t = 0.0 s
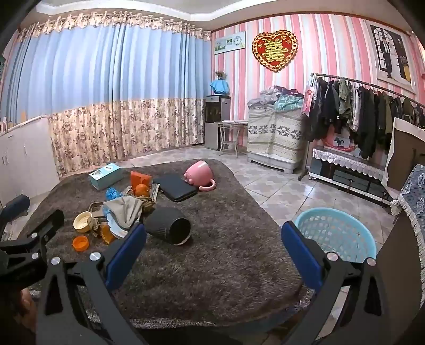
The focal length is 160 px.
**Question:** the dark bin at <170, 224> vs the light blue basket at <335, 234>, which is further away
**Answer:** The light blue basket is the farther one.

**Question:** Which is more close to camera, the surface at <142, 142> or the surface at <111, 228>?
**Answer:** The surface at <111, 228> is closer.

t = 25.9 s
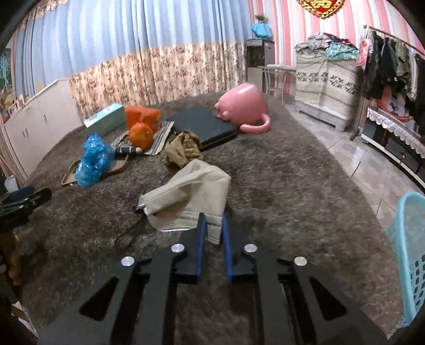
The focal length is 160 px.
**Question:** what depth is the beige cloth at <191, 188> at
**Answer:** It's roughly 14 centimeters from the lens.

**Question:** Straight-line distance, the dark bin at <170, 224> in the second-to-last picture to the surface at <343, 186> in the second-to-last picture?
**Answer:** About 205 centimeters apart.

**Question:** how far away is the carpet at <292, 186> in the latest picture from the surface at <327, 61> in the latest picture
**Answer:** ~188 centimeters

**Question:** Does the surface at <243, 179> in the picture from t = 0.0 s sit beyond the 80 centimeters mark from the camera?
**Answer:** Yes.

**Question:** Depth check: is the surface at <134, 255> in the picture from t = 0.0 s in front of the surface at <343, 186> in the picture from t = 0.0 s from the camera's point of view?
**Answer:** Yes.

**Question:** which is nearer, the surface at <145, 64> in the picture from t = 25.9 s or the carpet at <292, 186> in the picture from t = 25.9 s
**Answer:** I'd say the carpet at <292, 186> in the picture from t = 25.9 s.

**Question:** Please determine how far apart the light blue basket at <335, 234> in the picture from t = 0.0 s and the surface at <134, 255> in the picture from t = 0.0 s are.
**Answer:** Looks like 53 centimeters.

